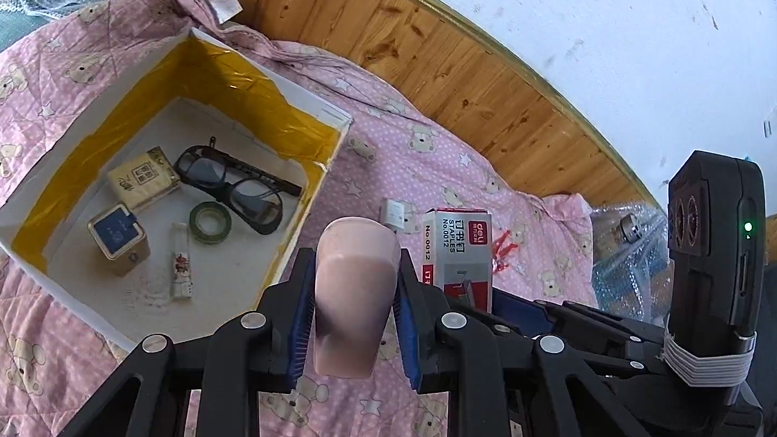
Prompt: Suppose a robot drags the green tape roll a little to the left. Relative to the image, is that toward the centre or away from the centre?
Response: away from the centre

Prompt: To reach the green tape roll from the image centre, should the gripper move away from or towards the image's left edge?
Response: towards

